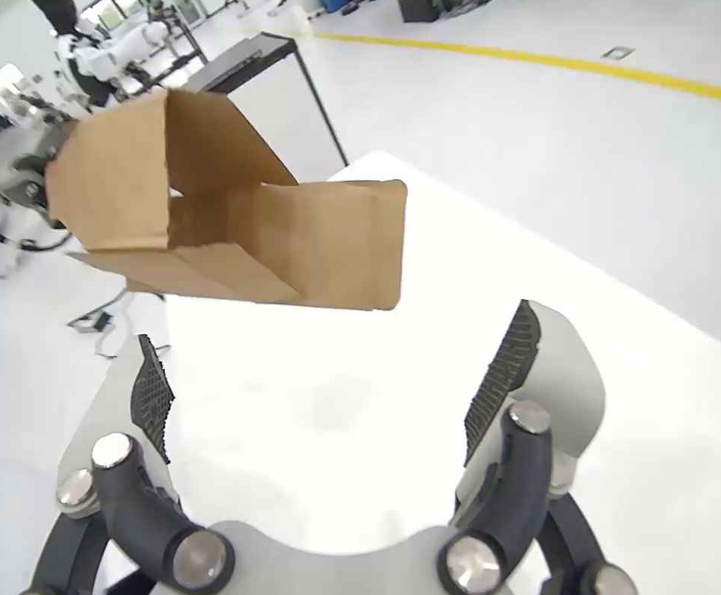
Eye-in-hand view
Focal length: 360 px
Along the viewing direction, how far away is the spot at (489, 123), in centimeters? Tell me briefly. Seen from the camera, the spot at (489, 123) lies at a depth of 201.1 centimeters.
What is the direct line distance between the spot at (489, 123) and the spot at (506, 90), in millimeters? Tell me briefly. The distance of the spot at (489, 123) from the spot at (506, 90) is about 337 millimeters.
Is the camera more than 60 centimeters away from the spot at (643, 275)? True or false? True.
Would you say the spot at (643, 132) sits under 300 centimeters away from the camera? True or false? True.
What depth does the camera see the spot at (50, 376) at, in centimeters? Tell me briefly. Relative to the camera, the spot at (50, 376) sits at a depth of 197.7 centimeters.
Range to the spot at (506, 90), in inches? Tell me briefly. From where the picture was taken, the spot at (506, 90) is about 84.9 inches away.
